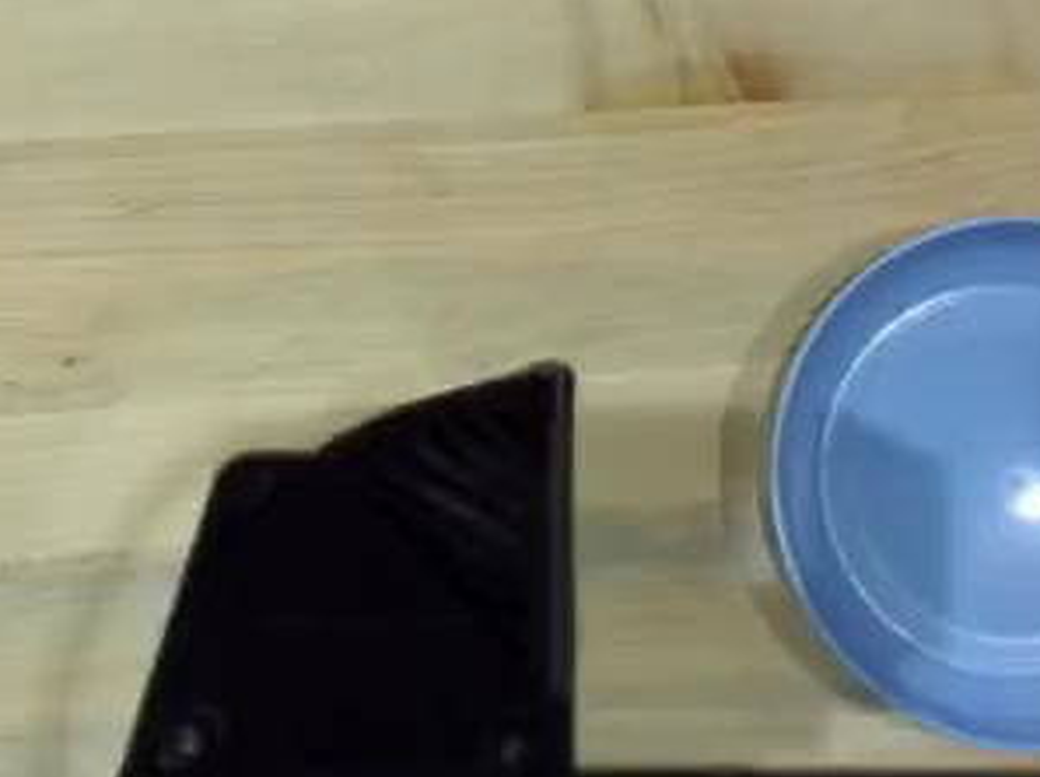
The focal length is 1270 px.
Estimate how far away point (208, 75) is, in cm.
43.9
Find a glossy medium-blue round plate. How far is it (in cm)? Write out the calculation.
Pixel: (999, 579)
Endpoints: (999, 743), (1013, 222)
Size in the image = √((1013 - 999)² + (743 - 222)²) = 521 px
True size ≈ 17.5 cm
Depth = focal length × true size / size in the image = 1270 × 17.5 / 521 = 42.7 cm
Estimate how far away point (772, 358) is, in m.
0.444
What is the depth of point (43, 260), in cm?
42.7
